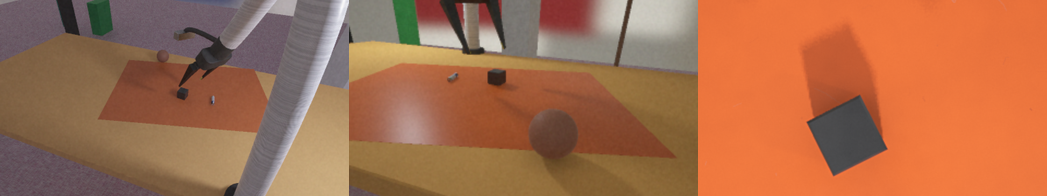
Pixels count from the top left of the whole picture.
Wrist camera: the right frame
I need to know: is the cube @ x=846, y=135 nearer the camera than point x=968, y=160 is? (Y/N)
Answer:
Y
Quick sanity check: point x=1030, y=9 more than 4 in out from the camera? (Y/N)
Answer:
Y
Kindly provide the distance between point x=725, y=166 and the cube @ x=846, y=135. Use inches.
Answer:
3.3
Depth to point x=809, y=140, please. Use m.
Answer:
0.209
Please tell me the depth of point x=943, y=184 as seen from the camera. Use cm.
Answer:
21.3
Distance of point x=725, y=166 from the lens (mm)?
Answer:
208
